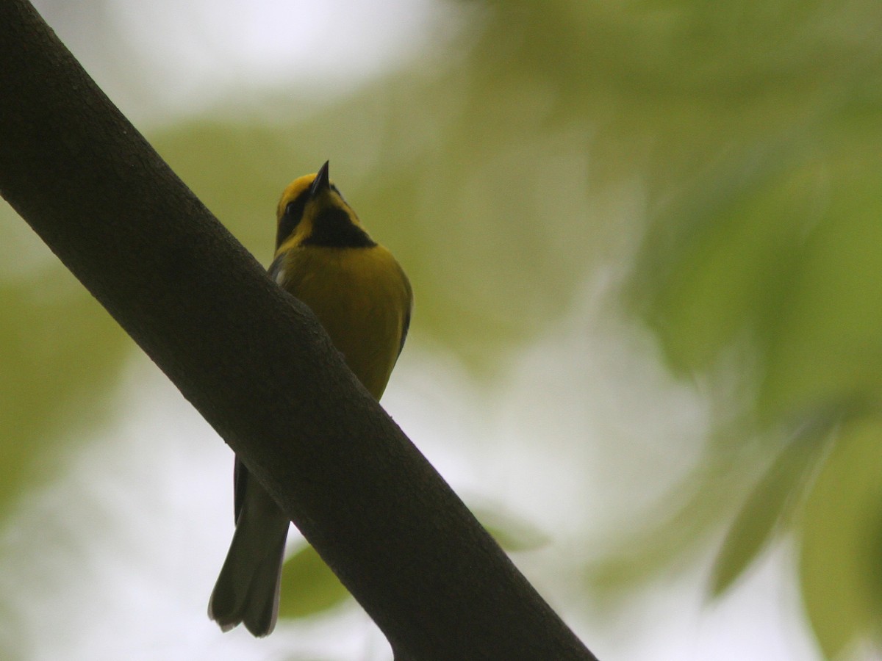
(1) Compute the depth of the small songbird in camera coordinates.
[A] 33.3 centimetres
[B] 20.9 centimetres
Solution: [A]
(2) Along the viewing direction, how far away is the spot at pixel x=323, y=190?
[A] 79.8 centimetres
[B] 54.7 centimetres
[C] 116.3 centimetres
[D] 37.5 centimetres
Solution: [D]
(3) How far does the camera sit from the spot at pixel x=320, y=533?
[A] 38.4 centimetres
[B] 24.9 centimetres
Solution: [B]
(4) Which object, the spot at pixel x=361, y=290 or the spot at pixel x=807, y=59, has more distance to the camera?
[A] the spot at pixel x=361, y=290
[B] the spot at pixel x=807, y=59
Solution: [A]
